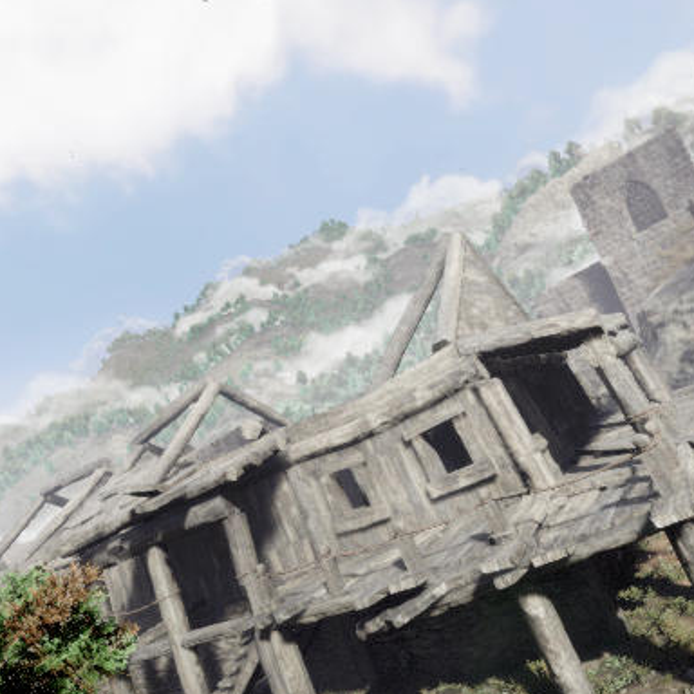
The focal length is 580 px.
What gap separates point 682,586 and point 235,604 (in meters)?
9.39

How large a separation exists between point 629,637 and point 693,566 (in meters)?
2.77

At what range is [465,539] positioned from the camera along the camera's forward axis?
355 inches

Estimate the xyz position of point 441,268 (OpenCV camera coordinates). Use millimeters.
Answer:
(2427, -1928, 14760)

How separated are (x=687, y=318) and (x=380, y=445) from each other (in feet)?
45.8

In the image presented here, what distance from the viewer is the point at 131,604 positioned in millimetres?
15163

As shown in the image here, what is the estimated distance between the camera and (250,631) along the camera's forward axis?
32.8 feet

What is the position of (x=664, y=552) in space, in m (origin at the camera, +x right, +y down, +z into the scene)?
(6.59, 4.27, 11.36)

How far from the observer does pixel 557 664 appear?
733 centimetres

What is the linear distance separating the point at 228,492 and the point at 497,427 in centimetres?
514

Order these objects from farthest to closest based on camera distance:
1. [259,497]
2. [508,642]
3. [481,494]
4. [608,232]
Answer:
1. [608,232]
2. [259,497]
3. [508,642]
4. [481,494]

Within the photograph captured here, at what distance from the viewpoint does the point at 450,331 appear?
10.9m

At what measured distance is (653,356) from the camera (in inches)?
813

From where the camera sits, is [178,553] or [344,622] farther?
[178,553]

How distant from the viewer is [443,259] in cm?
1478

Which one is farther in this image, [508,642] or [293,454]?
[293,454]

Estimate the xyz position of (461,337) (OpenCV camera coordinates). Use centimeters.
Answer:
(236, -16, 1176)

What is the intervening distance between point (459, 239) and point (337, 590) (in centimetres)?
892

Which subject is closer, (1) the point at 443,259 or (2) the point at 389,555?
(2) the point at 389,555

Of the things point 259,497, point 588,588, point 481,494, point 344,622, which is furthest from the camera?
point 259,497

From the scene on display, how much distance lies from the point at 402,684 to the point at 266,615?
140 inches

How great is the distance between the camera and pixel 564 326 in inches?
377

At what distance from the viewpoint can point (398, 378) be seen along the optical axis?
11157mm
